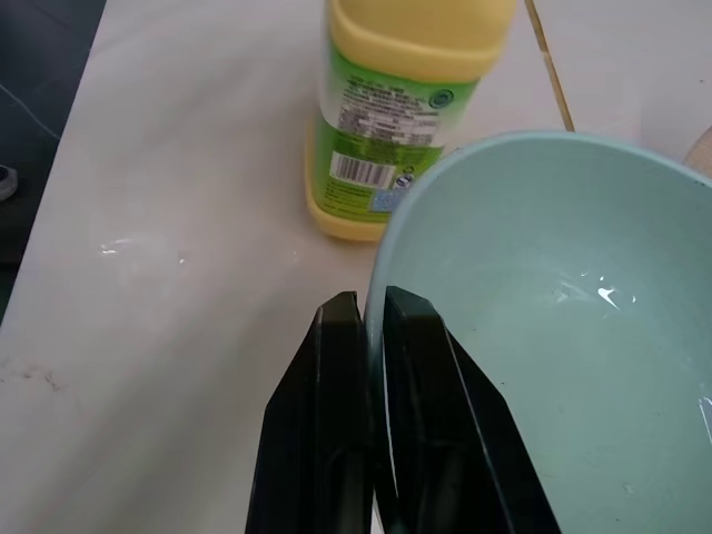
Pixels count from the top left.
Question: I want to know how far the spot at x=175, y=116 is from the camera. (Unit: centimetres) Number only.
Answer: 23.8

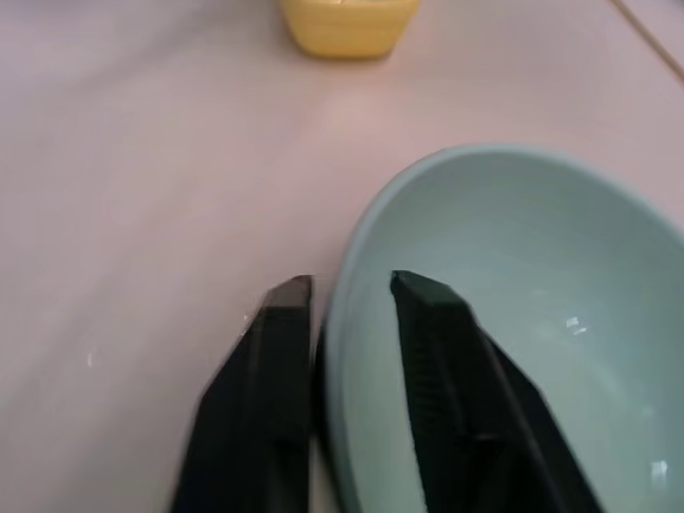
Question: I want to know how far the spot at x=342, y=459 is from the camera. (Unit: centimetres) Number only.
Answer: 7.0

